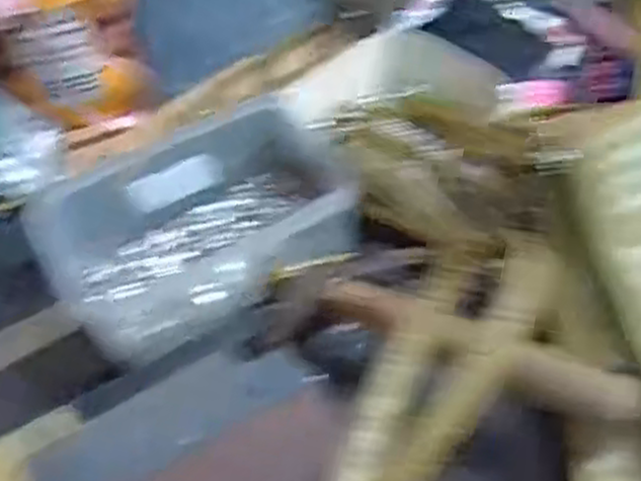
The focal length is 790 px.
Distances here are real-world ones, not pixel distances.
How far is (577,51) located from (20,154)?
1.542ft

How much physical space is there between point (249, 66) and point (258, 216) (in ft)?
0.730

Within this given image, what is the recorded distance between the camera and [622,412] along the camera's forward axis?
14.69 inches

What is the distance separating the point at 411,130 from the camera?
55.3 centimetres

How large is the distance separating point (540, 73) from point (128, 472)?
0.475 meters

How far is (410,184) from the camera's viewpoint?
0.481m

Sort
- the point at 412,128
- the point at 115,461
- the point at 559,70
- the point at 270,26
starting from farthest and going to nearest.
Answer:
the point at 270,26 > the point at 559,70 > the point at 412,128 > the point at 115,461

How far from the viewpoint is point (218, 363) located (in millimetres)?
418

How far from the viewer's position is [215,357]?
42.1 cm

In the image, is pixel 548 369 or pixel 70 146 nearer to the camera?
pixel 548 369

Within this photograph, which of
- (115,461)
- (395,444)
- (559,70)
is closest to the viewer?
(395,444)

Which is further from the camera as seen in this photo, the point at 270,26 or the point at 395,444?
the point at 270,26

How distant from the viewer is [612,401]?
0.376m

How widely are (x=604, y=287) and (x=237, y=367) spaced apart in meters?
0.191

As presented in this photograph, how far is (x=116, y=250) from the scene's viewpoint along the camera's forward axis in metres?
0.572

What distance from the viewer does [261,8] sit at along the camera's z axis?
80.8 cm

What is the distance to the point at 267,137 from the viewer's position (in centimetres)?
58.6

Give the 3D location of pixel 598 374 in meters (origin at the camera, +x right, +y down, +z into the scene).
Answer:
(0.137, 0.066, 0.382)

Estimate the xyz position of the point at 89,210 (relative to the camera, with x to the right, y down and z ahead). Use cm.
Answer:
(-16.2, -2.1, 55.8)

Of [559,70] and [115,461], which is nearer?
[115,461]

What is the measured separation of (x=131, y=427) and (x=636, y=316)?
0.252 meters

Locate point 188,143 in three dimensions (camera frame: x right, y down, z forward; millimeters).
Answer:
(-96, -71, 578)
